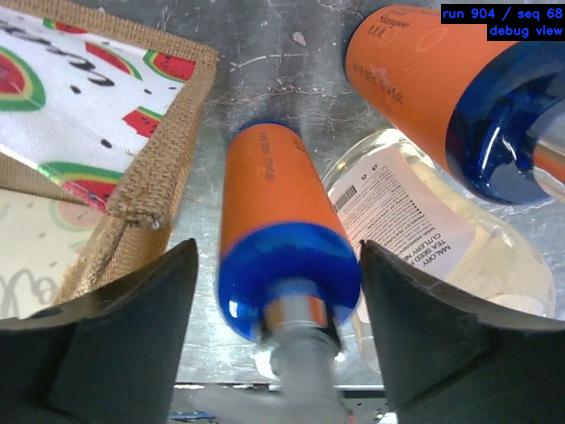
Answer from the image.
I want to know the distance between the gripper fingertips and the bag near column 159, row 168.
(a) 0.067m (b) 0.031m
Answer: (a)
